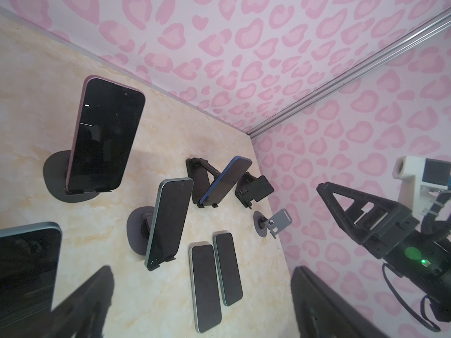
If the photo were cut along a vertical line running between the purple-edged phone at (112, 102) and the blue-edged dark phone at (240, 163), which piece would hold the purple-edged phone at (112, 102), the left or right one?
left
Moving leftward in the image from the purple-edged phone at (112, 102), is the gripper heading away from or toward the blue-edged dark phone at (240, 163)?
away from
